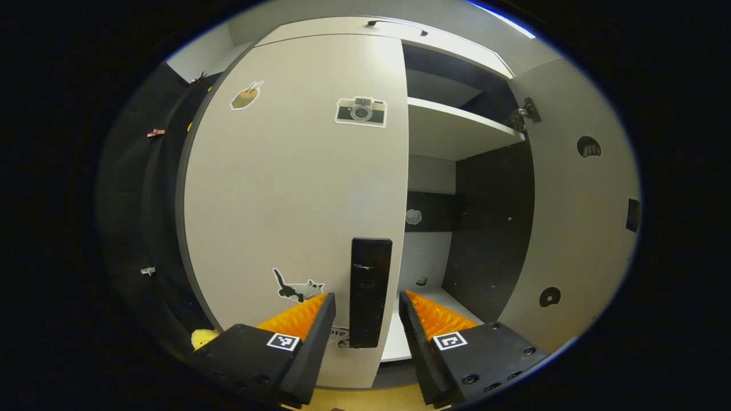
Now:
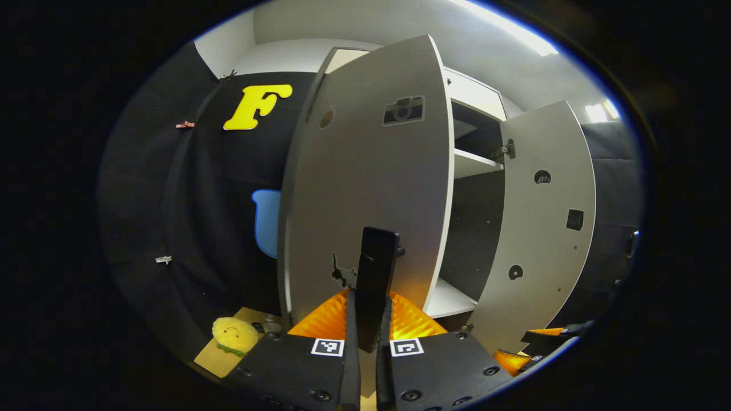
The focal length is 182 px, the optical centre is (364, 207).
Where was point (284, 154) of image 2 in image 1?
hidden
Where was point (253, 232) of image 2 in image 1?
hidden
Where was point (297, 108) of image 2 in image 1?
hidden
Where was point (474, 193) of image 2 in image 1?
[486, 177]
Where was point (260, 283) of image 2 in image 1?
hidden
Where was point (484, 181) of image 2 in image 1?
[499, 159]
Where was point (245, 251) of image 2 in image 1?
hidden
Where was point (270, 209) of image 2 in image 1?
hidden
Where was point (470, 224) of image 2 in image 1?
[483, 222]
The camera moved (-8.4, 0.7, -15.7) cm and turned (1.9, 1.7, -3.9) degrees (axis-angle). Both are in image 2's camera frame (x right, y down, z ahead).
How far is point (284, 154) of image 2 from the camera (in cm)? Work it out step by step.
Same point in image 1: hidden, so can't triangulate
Estimated depth ≈ 65.5 cm
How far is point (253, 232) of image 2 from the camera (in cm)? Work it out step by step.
Same point in image 1: hidden, so can't triangulate
Estimated depth ≈ 63.8 cm
